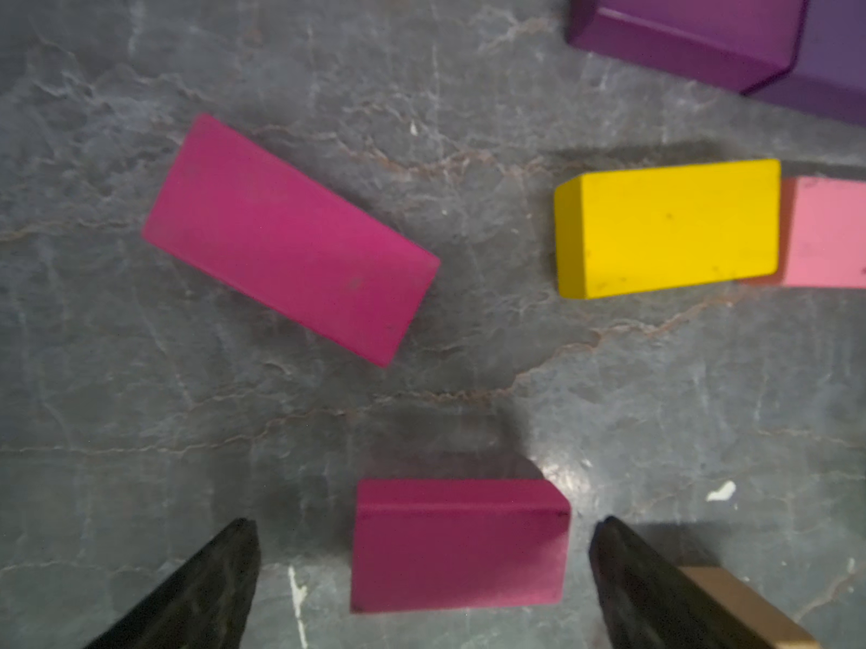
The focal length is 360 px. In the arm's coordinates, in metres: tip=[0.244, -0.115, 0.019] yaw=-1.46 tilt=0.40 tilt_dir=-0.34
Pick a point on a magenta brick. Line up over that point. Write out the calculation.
Magenta brick: at (460, 546)
Going straight down, the gripper lands at: (421, 533)
Offset right in the image ≈ 0.011 m
Offset up in the image ≈ -0.004 m
Image right, in the arm's axes = (cos(yaw), sin(yaw)) = (cos(-1.46), sin(-1.46)) = (0.111, -0.994)
Image up, in the arm's axes = (-sin(yaw), cos(yaw)) = (0.994, 0.111)
Move = offset right * image right + offset up * image up = 0.011 * (0.111, -0.994) + (-0.004) * (0.994, 0.111) = (-0.003, -0.011) m
Goal = tip + move = (0.244, -0.115) + (-0.003, -0.011) = (0.241, -0.126) m
Distance to move = sqrt((-0.003)^2 + (-0.011)^2) = 0.011 m
Lined up before the move (within 0.02 m)? 0.011 < 0.02, so yes
